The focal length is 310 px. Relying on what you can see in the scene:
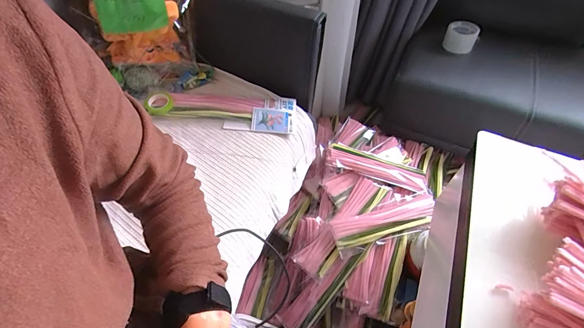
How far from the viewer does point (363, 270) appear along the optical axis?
777mm

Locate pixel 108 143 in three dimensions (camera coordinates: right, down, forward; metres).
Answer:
(-0.156, -0.017, 0.261)

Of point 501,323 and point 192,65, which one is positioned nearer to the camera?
point 501,323

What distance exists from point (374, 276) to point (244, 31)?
28.55 inches

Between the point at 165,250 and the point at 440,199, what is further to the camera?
the point at 440,199

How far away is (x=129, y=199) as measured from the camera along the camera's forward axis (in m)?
0.326

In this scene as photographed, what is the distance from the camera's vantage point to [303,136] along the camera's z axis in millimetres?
776

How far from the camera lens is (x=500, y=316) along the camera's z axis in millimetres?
358

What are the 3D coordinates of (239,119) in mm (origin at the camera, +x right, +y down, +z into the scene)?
(-126, -107, 740)

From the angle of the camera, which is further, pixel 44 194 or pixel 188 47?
pixel 188 47

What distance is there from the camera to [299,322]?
0.782 metres

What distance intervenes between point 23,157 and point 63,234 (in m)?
0.056

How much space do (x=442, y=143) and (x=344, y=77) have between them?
1.393ft

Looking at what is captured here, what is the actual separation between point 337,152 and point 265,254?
37.6 cm

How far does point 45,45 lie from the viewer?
18.9 centimetres

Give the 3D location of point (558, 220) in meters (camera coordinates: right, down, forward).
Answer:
(0.349, 0.074, 0.403)

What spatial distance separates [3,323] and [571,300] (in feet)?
1.486

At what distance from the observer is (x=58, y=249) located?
0.197 meters

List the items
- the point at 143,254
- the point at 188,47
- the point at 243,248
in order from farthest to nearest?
the point at 188,47 → the point at 243,248 → the point at 143,254

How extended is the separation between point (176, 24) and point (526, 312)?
797mm

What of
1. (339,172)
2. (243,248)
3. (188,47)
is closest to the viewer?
(243,248)

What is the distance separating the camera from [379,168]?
35.50 inches

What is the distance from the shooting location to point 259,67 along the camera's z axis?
88.4 centimetres
